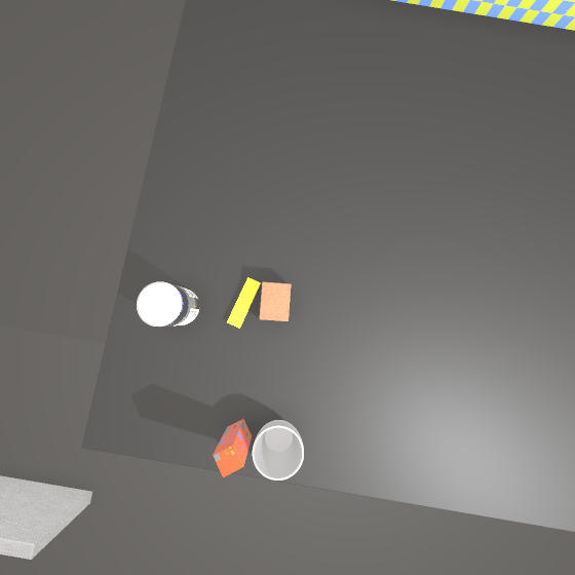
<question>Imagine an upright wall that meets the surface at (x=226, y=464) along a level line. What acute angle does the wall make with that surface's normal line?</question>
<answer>0°</answer>
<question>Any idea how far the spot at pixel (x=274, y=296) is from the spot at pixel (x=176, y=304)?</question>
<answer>17.5 cm</answer>
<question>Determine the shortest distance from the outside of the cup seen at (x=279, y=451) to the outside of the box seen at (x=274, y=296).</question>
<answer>17.8 cm</answer>
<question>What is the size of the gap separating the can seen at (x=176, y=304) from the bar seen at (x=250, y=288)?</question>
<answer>6.1 cm</answer>
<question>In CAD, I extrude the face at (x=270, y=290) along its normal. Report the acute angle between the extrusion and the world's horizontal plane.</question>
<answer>90°</answer>
